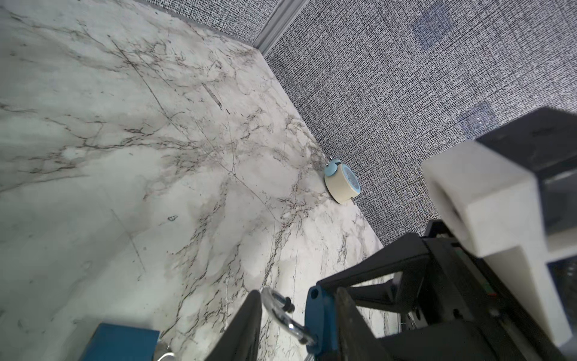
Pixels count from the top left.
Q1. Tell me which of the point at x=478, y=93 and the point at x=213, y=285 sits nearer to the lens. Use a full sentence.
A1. Measured from the camera, the closer of the point at x=478, y=93 and the point at x=213, y=285 is the point at x=213, y=285.

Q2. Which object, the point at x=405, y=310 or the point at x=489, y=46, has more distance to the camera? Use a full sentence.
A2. Comparing the point at x=489, y=46 and the point at x=405, y=310, the more distant object is the point at x=489, y=46.

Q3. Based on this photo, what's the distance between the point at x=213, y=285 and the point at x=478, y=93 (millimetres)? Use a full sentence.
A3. Going straight from the point at x=213, y=285 to the point at x=478, y=93 covers 641 millimeters.

